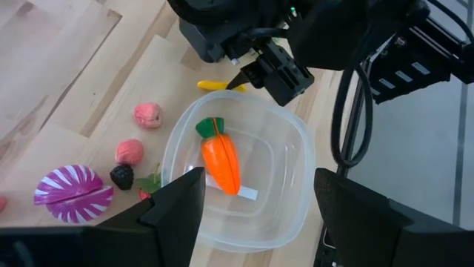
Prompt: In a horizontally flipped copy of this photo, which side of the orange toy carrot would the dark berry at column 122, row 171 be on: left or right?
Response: right

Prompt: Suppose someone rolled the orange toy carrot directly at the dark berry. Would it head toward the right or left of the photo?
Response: left

